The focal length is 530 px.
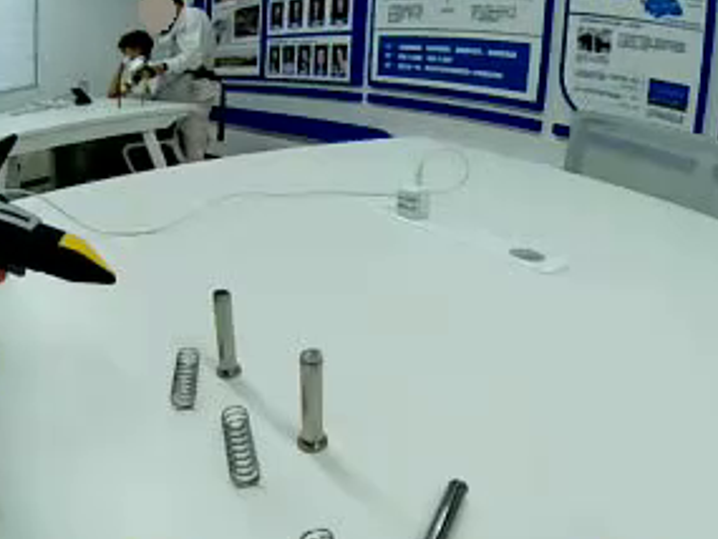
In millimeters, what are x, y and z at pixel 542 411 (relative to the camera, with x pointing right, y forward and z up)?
(116, 313, -89)

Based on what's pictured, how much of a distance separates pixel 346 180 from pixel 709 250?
0.589 meters

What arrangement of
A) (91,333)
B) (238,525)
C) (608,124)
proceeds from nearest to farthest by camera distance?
(238,525) → (91,333) → (608,124)

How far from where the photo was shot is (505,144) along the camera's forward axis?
251.4 centimetres

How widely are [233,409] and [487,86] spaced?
2.520 metres

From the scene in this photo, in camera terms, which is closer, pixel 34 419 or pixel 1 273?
pixel 34 419

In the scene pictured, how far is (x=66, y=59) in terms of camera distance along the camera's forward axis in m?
3.569

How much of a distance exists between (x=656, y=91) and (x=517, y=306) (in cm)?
193.8

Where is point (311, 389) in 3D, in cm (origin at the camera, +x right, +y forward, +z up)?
(-2.4, 26.2, -6.0)

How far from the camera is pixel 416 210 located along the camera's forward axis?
0.661 m

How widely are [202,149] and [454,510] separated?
109.98 inches

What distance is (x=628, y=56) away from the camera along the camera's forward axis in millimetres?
1907

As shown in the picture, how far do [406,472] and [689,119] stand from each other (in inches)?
84.12

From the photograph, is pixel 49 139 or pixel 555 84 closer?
pixel 49 139

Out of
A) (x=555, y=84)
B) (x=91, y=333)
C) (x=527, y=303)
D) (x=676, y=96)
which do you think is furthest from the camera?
(x=555, y=84)

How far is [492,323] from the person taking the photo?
1.387ft

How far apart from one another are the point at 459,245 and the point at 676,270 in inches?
10.99

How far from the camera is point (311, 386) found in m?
0.262

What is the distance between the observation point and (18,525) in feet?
0.662

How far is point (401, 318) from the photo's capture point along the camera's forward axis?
42.3 centimetres

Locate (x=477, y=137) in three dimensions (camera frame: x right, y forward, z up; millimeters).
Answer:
(600, 2624, 684)

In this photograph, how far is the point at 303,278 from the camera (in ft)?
1.608
